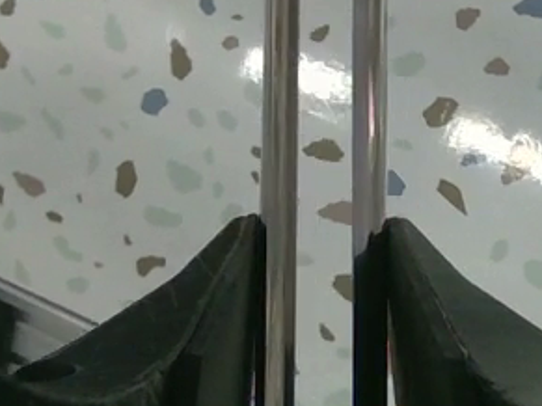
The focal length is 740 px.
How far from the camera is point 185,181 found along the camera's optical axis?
37.1 cm

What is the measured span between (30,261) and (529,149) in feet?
0.911

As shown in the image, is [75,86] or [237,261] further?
[75,86]

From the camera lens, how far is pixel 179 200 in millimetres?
376

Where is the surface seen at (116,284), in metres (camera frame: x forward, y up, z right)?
(0.407, -0.043, -0.083)

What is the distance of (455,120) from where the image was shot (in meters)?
0.312

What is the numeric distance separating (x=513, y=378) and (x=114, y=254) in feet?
1.137

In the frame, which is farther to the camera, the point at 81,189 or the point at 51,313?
the point at 51,313

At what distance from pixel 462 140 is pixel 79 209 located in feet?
0.680

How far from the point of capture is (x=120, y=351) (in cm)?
8.4

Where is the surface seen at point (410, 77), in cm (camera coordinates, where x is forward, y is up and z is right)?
(31.3, 5.5, 6.1)

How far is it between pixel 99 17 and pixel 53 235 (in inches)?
4.93

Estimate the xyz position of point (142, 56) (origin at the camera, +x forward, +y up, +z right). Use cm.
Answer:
(35.8, 7.1, -6.2)

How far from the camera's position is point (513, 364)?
7.8cm

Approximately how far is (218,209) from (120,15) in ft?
0.347

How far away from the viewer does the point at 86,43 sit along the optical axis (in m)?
0.368

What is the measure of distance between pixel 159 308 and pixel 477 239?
249mm

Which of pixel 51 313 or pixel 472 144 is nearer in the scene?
pixel 472 144

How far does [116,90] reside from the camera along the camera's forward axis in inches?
14.56

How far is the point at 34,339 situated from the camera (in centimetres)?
44.0

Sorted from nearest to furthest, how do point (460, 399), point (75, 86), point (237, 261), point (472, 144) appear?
point (460, 399), point (237, 261), point (472, 144), point (75, 86)

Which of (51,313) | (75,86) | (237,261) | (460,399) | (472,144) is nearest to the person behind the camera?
(460,399)

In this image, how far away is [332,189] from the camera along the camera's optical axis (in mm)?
343
